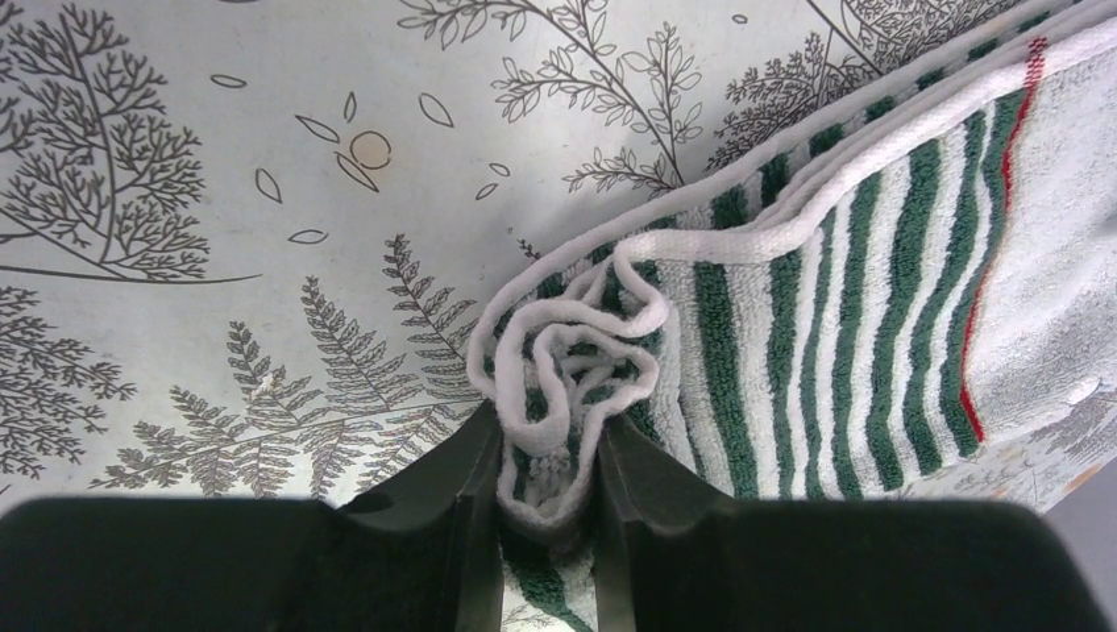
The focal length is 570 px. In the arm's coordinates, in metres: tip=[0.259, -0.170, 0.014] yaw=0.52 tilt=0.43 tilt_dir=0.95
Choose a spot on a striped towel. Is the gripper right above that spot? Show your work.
Striped towel: pixel (785, 319)
Going straight down, the gripper lands at: (535, 365)
Gap right in the image ≈ 0.065 m
Gap up in the image ≈ 0.012 m
Image right, in the arm's axes = (cos(yaw), sin(yaw)) = (cos(0.52), sin(0.52)) = (0.868, 0.497)
Image up, in the arm's axes = (-sin(yaw), cos(yaw)) = (-0.497, 0.868)
Move = gap right * image right + gap up * image up = 0.065 * (0.868, 0.497) + 0.012 * (-0.497, 0.868) = (0.050, 0.043) m
New position = tip + move = (0.259, -0.170) + (0.050, 0.043) = (0.309, -0.127) m
Distance to move = sqrt(0.050^2 + 0.043^2) = 0.066 m
Lined up (within 0.02 m)? 0.066 >= 0.02, so no
